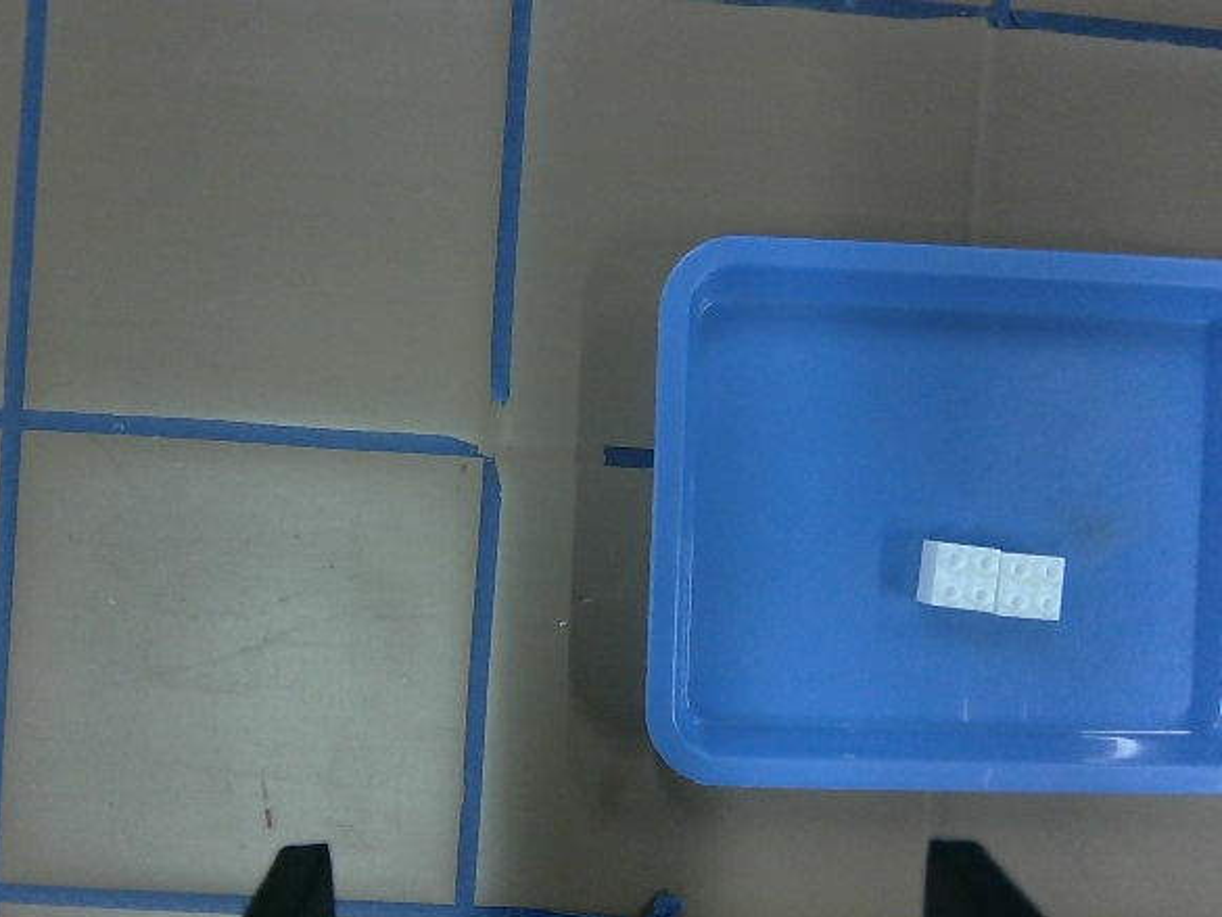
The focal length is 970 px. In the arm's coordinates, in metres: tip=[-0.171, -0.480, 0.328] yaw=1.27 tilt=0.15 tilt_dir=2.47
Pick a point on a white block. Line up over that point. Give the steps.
White block: pixel (959, 575)
Going straight down, the gripper lands at: (554, 631)
Error right in the picture: about 0.205 m
Error up in the picture: about 0.026 m
Picture right, in the arm's axes = (cos(yaw), sin(yaw)) = (cos(1.27), sin(1.27)) = (0.296, 0.955)
Picture up, in the arm's axes = (-sin(yaw), cos(yaw)) = (-0.955, 0.296)
Move = error right * picture right + error up * picture up = 0.205 * (0.296, 0.955) + 0.026 * (-0.955, 0.296) = (0.036, 0.203) m
Target = tip + move = (-0.171, -0.480) + (0.036, 0.203) = (-0.135, -0.277) m
Length of the move = sqrt(0.036^2 + 0.203^2) = 0.206 m
Lined up to begin with (within 0.02 m)? 0.206 >= 0.02, so no
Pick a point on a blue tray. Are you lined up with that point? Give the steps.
Blue tray: pixel (867, 397)
Going straight down, the gripper lands at: (554, 631)
Error right in the picture: about 0.166 m
Error up in the picture: about 0.119 m
Picture right, in the arm's axes = (cos(yaw), sin(yaw)) = (cos(1.27), sin(1.27)) = (0.296, 0.955)
Picture up, in the arm's axes = (-sin(yaw), cos(yaw)) = (-0.955, 0.296)
Move = error right * picture right + error up * picture up = 0.166 * (0.296, 0.955) + 0.119 * (-0.955, 0.296) = (-0.065, 0.194) m
Target = tip + move = (-0.171, -0.480) + (-0.065, 0.194) = (-0.236, -0.286) m
Length of the move = sqrt((-0.065)^2 + 0.194^2) = 0.205 m
Lined up (within 0.02 m)? 0.205 >= 0.02, so no
